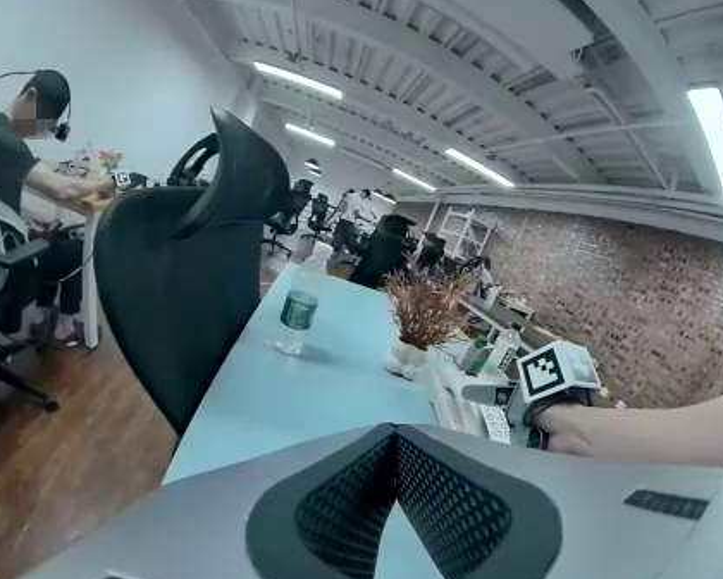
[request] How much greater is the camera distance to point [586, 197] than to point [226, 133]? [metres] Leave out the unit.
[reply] 2.55
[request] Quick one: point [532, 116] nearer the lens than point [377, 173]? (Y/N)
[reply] Y
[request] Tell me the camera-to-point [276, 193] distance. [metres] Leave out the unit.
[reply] 0.55
